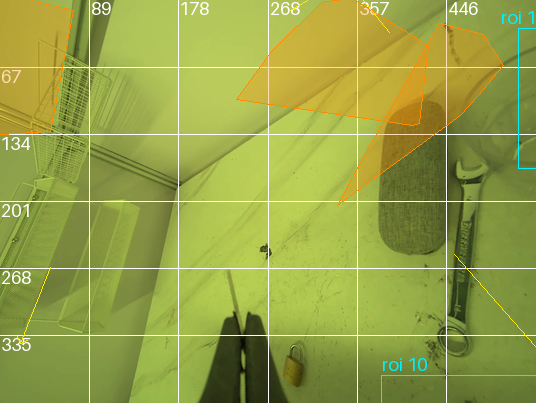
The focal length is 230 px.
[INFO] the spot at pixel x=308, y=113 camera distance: 0.463 m
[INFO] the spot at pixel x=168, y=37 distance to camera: 0.395 m
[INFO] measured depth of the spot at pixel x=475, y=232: 0.242 m
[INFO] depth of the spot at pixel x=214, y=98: 0.518 m
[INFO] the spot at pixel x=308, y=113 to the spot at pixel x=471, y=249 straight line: 0.318 m
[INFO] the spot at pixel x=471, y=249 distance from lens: 0.240 m
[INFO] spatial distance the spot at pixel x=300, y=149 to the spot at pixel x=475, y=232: 0.274 m
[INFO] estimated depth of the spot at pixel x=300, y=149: 0.451 m
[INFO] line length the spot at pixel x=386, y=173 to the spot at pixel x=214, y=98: 0.394 m
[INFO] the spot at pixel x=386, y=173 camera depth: 0.285 m
